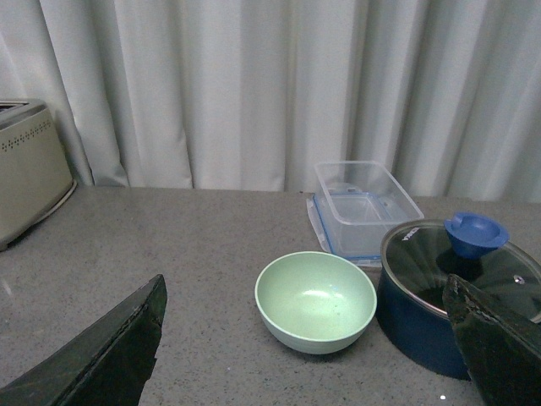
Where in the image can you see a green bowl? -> (315, 299)
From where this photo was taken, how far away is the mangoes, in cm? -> No mangoes in view, so I can't say.
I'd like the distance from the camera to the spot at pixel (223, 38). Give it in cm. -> 55.5 centimetres or so.
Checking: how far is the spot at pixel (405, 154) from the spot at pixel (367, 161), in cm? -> Roughly 8.5 centimetres.
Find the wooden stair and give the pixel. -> I can't see the wooden stair here.
